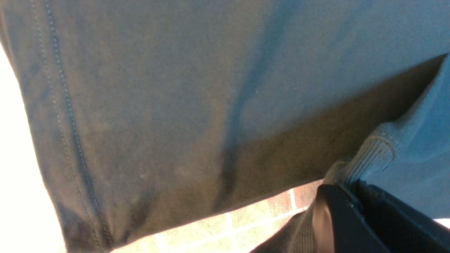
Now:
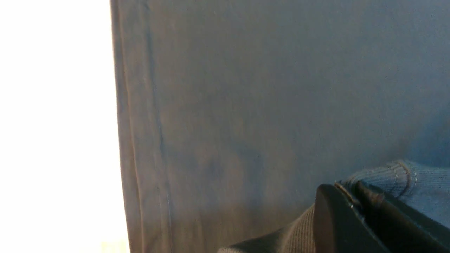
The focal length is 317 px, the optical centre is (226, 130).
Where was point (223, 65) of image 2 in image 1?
out of view
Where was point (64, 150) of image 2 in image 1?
out of view
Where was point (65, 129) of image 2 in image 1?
out of view
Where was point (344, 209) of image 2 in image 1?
on the gripper
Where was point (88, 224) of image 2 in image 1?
out of view
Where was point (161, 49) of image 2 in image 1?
out of view
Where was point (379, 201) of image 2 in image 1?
on the gripper
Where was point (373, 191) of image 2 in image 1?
on the gripper
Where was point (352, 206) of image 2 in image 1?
on the gripper
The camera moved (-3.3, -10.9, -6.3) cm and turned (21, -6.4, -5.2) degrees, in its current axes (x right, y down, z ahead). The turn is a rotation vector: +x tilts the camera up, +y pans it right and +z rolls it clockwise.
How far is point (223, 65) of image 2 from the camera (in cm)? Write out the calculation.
Same point in image 1: out of view, so can't triangulate
Depth ≈ 25.6 cm
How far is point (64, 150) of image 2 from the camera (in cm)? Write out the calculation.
Same point in image 1: out of view, so can't triangulate
Depth ≈ 23.2 cm
